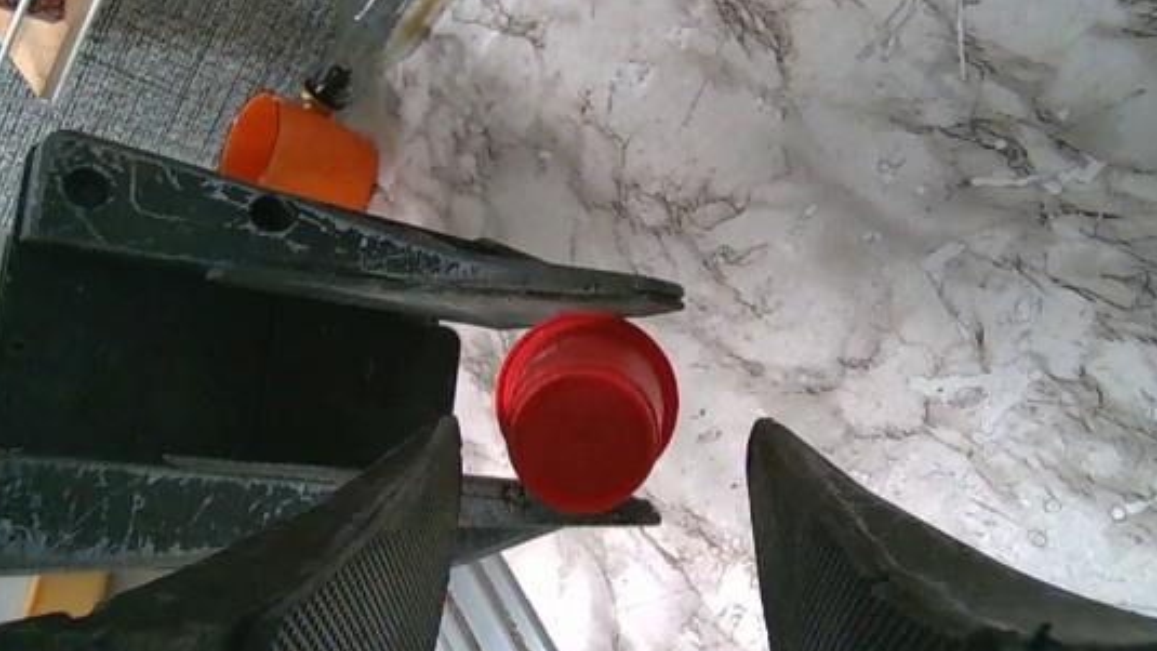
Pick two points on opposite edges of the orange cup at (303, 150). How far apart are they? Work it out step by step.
Actual size ≈ 11.2 cm
Edge pixels: (232, 128), (375, 172)
Apparent size = √((375 − 232)² + (172 − 128)²) = 150 px
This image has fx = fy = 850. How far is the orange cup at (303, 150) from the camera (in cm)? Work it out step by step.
Distance from the camera = focal length × actual size / apparent size = 850 × 11.2 / 150 = 63.5 cm
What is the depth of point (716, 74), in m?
0.437
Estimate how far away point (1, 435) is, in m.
0.157
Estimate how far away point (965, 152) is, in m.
0.341
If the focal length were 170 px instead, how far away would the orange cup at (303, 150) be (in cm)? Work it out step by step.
Distance from the camera = focal length × actual size / apparent size = 170 × 11.2 / 150 = 12.7 cm
